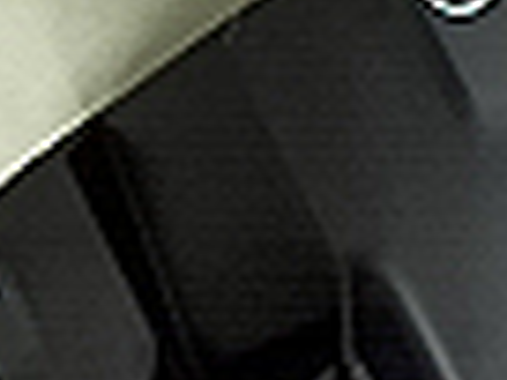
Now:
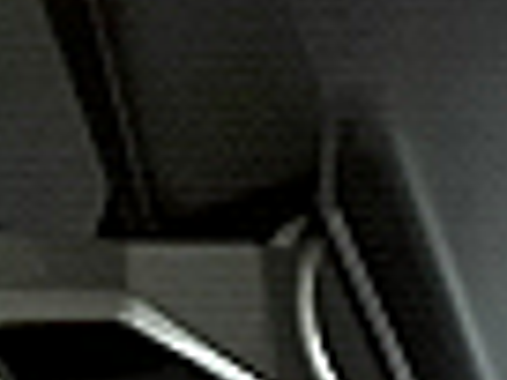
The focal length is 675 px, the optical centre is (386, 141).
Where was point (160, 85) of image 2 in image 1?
[189, 244]
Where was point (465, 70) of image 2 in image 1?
[451, 225]
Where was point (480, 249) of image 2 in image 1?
[486, 375]
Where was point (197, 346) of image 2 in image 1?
out of view
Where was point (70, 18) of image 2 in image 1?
[104, 196]
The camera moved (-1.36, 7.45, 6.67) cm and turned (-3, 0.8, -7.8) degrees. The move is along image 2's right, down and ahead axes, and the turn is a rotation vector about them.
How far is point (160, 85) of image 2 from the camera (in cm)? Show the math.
Same point in image 1: (189, 244)
Lens distortion: small
With the camera's turn undone = (189, 244) rotated by (3, -0.8, 7.8) degrees = (170, 180)
Parallax in y = 180 - 85 = 95 px
Pixels from centre = 180 - 141 = 39 px
Depth = (focal length · move down - pixels from centre · move ahead) / parallax = (675 · 7.45 - 39 · 6.67) / 95 = (5028.75 - 260.13) / 95 = 4768.62 / 95 = 50.2 cm
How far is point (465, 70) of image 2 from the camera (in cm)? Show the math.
Same point in image 1: (451, 225)
Lens distortion: small
With the camera's turn undone = (451, 225) rotated by (3, -0.8, 7.8) degrees = (432, 197)
Parallax in y = 197 - 70 = 127 px
Pixels from centre = 197 - 141 = 56 px
Depth = (focal length · move down - pixels from centre · move ahead) / parallax = (675 · 7.45 - 56 · 6.67) / 127 = (5028.75 - 373.52) / 127 = 4655.23 / 127 = 36.7 cm
